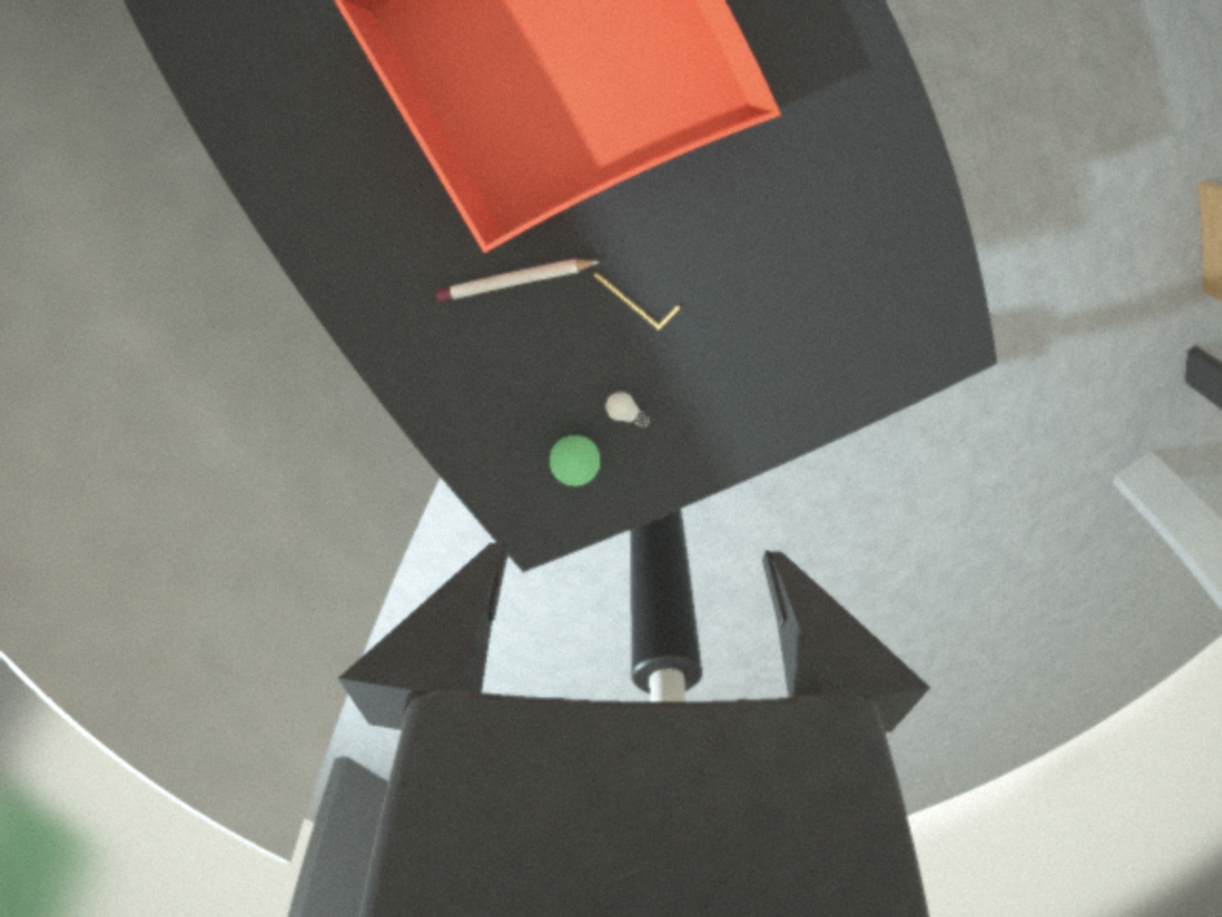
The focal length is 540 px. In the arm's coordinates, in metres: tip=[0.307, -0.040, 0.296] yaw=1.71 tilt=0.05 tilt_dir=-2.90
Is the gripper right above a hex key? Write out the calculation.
Hex key: pixel (636, 306)
Spot straight below the gripper: (628, 290)
Gap right in the image ≈ 0.006 m
Gap up in the image ≈ -0.012 m
Image right, in the arm's axes = (cos(yaw), sin(yaw)) = (cos(1.71), sin(1.71)) = (-0.139, 0.990)
Image up, in the arm's axes = (-sin(yaw), cos(yaw)) = (-0.990, -0.139)
Move = gap right × image right + gap up × image up = 0.006 × (-0.139, 0.990) + (-0.012) × (-0.990, -0.139) = (0.011, 0.008) m
Goal = tip + move = (0.307, -0.040) + (0.011, 0.008) = (0.318, -0.032) m
Length of the move = √(0.011² + 0.008²) = 0.014 m
Lined up (within 0.02 m)? 0.014 < 0.02, so yes
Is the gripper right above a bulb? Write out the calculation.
Bulb: pixel (625, 409)
Spot straight below the gripper: (628, 290)
Gap right in the image ≈ 0.002 m
Gap up in the image ≈ -0.092 m
Image right, in the arm's axes = (cos(yaw), sin(yaw)) = (cos(1.71), sin(1.71)) = (-0.139, 0.990)
Image up, in the arm's axes = (-sin(yaw), cos(yaw)) = (-0.990, -0.139)
Move = gap right × image right + gap up × image up = 0.002 × (-0.139, 0.990) + (-0.092) × (-0.990, -0.139) = (0.091, 0.015) m
Goal = tip + move = (0.307, -0.040) + (0.091, 0.015) = (0.398, -0.025) m
Length of the move = √(0.091² + 0.015²) = 0.092 m
Lined up (within 0.02 m)? 0.092 ≥ 0.02, so no
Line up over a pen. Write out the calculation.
Pen: pixel (512, 279)
Spot straight below the gripper: (628, 290)
Gap right in the image ≈ -0.088 m
Gap up in the image ≈ 0.008 m
Image right, in the arm's axes = (cos(yaw), sin(yaw)) = (cos(1.71), sin(1.71)) = (-0.139, 0.990)
Image up, in the arm's axes = (-sin(yaw), cos(yaw)) = (-0.990, -0.139)
Move = gap right × image right + gap up × image up = -0.088 × (-0.139, 0.990) + 0.008 × (-0.990, -0.139) = (0.004, -0.088) m
Goal = tip + move = (0.307, -0.040) + (0.004, -0.088) = (0.311, -0.128) m
Length of the move = √(0.004² + (-0.088)²) = 0.088 m
Already lined up (within 0.02 m)? 0.088 ≥ 0.02, so no
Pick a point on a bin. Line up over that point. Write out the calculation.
Bin: pixel (556, 92)
Spot straight below the gripper: (628, 290)
Gap right in the image ≈ -0.058 m
Gap up in the image ≈ 0.149 m
Image right, in the arm's axes = (cos(yaw), sin(yaw)) = (cos(1.71), sin(1.71)) = (-0.139, 0.990)
Image up, in the arm's axes = (-sin(yaw), cos(yaw)) = (-0.990, -0.139)
Move = gap right × image right + gap up × image up = -0.058 × (-0.139, 0.990) + 0.149 × (-0.990, -0.139) = (-0.139, -0.078) m
Goal = tip + move = (0.307, -0.040) + (-0.139, -0.078) = (0.168, -0.118) m
Length of the move = √((-0.139)² + (-0.078)²) = 0.159 m
Already lined up (within 0.02 m)? 0.159 ≥ 0.02, so no
